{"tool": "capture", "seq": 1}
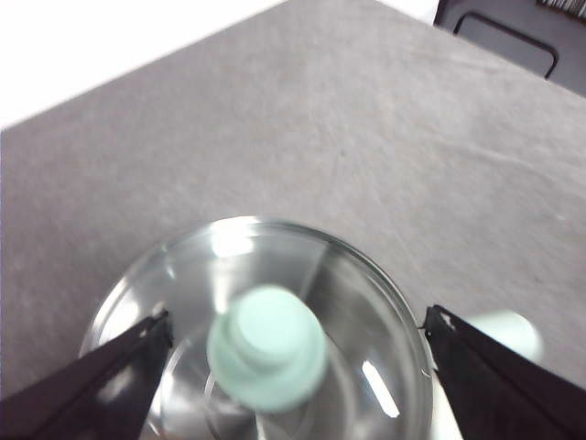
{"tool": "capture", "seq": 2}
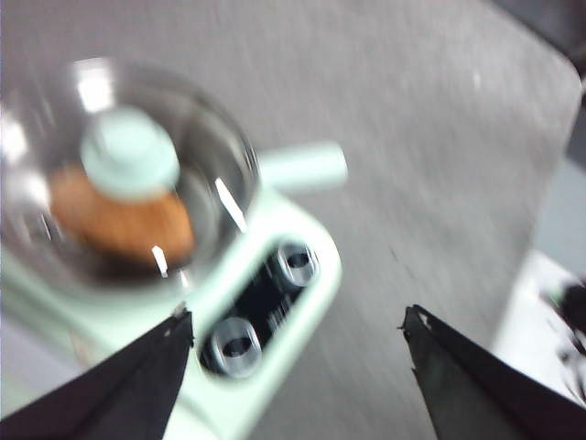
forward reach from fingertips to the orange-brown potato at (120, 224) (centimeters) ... 12.4
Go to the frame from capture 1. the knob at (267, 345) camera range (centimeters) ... 15.3
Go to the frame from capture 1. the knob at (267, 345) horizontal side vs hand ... left
